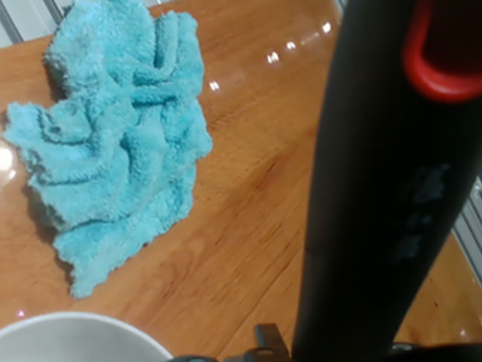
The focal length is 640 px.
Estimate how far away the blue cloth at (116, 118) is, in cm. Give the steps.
Real size: about 16.8 cm
Edges: (71, 12), (165, 230)
Size in the image = sqrt((165 - 71)^2 + (230 - 12)^2) = 237 px
Depth = focal length * real size / size in the image = 640 * 16.8 / 237 = 45.4 cm
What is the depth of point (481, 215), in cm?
91.2
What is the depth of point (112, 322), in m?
0.310
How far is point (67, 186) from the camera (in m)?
0.393
